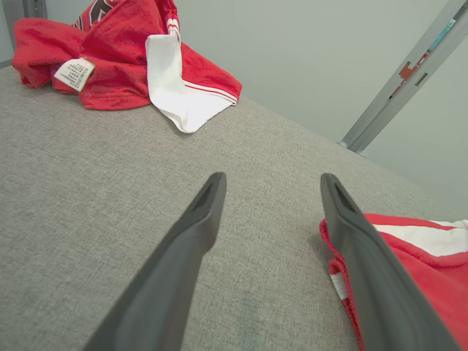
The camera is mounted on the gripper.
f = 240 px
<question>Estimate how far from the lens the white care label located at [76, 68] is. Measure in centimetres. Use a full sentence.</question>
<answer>The camera is separated from the white care label located at [76, 68] by 21.1 centimetres.</answer>
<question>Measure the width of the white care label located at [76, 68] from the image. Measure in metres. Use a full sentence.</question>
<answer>For the white care label located at [76, 68], the width is 0.025 metres.</answer>
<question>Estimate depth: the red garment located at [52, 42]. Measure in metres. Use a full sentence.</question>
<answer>Relative to the camera, the red garment located at [52, 42] sits at a depth of 0.219 metres.</answer>
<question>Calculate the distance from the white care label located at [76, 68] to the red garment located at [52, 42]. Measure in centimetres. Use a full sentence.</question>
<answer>Between the white care label located at [76, 68] and the red garment located at [52, 42], the distance is 4.5 centimetres.</answer>
